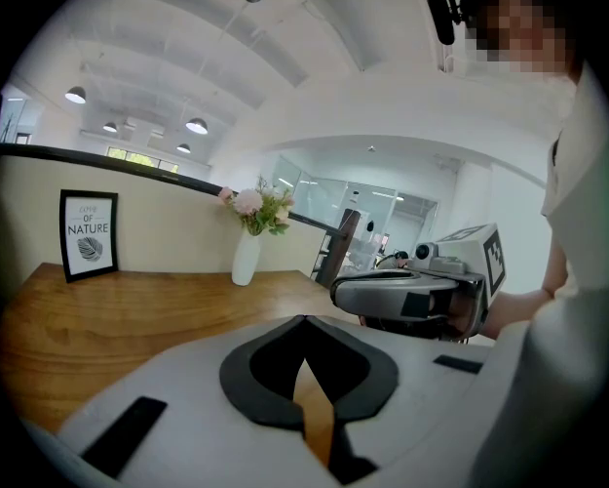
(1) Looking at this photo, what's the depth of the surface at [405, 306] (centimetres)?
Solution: Estimated at 9.2 centimetres.
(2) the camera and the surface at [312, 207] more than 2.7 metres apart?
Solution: Yes.
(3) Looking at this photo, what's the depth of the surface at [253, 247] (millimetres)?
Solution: Maybe 436 millimetres.
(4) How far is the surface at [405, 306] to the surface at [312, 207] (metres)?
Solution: Around 4.179 metres.
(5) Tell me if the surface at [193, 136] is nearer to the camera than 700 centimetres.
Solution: Yes.
